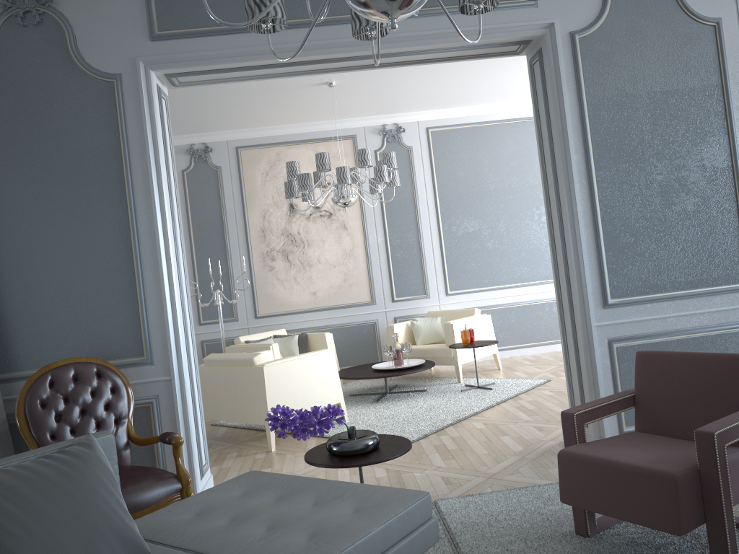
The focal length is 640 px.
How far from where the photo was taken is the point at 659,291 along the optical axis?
331 centimetres

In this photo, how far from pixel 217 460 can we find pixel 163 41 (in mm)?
2502

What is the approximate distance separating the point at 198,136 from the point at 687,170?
494cm

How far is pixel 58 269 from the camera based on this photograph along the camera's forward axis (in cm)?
312

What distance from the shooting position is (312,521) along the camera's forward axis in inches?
71.9

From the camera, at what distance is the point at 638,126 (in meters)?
3.33

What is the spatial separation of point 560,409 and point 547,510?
1816mm

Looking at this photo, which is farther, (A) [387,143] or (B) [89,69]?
(A) [387,143]

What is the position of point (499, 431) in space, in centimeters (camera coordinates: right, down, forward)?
(81, 102, 396)

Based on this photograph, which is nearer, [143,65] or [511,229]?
[143,65]

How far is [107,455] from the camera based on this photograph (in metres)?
1.86

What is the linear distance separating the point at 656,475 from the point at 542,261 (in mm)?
5211

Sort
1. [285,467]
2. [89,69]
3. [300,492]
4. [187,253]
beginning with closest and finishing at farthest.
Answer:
[300,492]
[89,69]
[285,467]
[187,253]

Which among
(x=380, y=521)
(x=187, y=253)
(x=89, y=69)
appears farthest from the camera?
(x=187, y=253)

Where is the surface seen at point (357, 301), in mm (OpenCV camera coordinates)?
(-127, 386, 6851)

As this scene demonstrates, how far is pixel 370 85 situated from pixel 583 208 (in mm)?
2974

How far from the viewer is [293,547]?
166 centimetres

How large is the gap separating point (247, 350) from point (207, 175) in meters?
2.06

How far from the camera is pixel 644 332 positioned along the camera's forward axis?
330 cm

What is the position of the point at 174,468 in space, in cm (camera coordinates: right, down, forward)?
(-96, 99, 313)

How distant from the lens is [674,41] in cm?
335

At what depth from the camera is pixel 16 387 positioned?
3092mm
